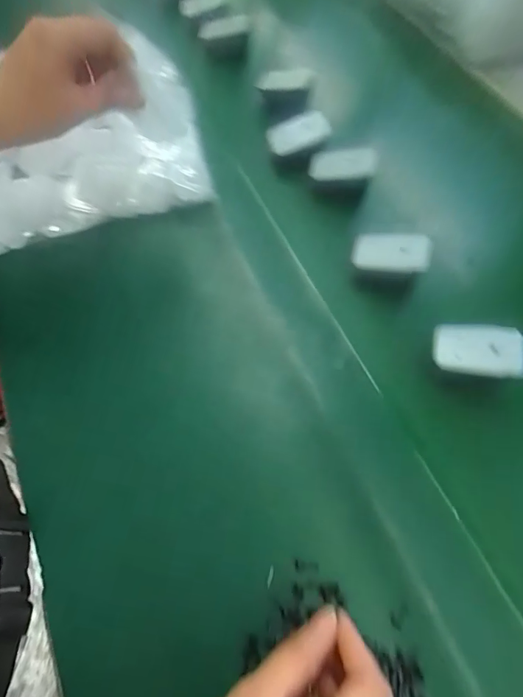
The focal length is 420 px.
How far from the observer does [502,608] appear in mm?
303

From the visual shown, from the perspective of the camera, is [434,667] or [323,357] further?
[323,357]

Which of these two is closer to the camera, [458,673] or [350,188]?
[458,673]

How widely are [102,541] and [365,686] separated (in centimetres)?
22.0

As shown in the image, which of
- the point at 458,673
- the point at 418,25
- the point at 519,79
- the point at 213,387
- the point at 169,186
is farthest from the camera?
the point at 418,25

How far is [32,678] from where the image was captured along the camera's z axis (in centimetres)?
26.7

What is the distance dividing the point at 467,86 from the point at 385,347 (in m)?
0.313

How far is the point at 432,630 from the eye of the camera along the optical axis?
28.5cm

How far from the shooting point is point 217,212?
0.443 meters

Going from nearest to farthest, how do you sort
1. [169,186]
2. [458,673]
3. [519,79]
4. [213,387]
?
[458,673]
[213,387]
[169,186]
[519,79]

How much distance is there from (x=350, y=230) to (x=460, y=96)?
0.669 ft

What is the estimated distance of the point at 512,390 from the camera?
2.025 ft

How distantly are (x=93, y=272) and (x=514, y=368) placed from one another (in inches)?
15.23

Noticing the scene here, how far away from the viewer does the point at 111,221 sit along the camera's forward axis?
16.78 inches

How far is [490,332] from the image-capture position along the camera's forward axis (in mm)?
354

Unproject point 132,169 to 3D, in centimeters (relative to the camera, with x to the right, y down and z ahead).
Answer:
(-13.3, -18.4, 42.9)

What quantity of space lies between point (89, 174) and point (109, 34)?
16.7 cm

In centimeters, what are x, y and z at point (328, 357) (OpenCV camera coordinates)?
(6.2, 0.8, 38.3)

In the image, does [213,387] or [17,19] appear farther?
[17,19]

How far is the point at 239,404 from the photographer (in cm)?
36.4

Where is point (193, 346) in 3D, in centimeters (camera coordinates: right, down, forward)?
(-6.3, -0.2, 38.3)

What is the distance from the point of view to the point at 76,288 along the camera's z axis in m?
0.405
